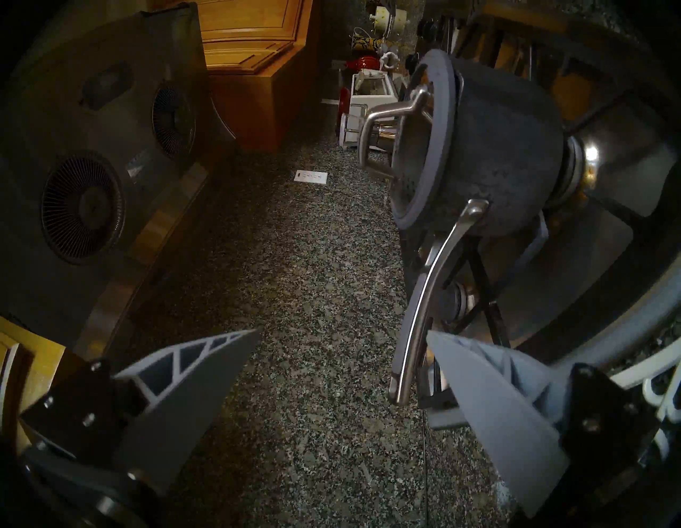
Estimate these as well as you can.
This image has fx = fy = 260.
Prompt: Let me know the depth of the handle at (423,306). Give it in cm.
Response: 20.3cm

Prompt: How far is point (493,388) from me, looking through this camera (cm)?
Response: 6.8cm

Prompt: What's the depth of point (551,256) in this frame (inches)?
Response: 7.9in

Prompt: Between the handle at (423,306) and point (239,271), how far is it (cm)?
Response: 52.4cm

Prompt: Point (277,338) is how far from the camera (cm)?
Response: 52.4cm

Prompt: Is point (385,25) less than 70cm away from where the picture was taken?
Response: nope

